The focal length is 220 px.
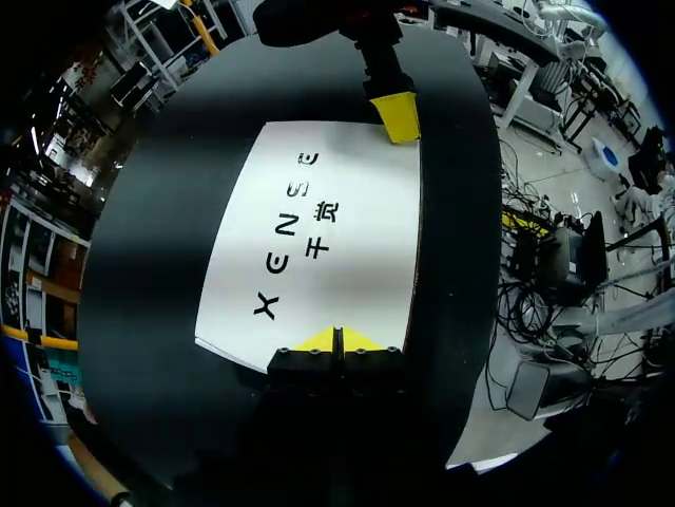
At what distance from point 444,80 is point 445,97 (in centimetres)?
5.1

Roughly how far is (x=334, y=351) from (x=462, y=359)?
11.5cm

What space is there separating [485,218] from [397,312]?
13.0cm

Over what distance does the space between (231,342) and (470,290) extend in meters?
0.175

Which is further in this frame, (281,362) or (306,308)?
(306,308)

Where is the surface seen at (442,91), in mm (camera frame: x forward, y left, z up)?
(219, -138, 209)

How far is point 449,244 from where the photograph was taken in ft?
0.541

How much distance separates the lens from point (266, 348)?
0.369 feet

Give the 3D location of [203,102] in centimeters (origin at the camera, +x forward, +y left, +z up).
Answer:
(28.6, 24.9, 26.5)

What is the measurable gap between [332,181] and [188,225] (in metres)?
0.172

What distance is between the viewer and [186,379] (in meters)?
0.155

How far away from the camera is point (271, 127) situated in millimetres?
179

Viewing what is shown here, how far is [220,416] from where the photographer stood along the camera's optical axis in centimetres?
14.2

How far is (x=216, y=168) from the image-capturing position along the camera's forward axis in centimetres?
22.1

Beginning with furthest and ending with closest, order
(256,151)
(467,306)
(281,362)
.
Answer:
(256,151)
(467,306)
(281,362)

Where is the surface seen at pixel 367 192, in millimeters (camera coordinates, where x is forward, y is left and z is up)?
(141, -18, 36)

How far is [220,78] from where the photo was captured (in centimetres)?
31.0

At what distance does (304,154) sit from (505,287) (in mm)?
939

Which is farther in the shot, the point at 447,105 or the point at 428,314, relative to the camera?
the point at 447,105

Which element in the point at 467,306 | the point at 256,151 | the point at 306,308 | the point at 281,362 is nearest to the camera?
the point at 281,362

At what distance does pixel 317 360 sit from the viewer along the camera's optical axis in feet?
0.264

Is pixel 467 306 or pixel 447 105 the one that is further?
pixel 447 105

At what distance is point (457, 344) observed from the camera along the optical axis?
5.59 inches
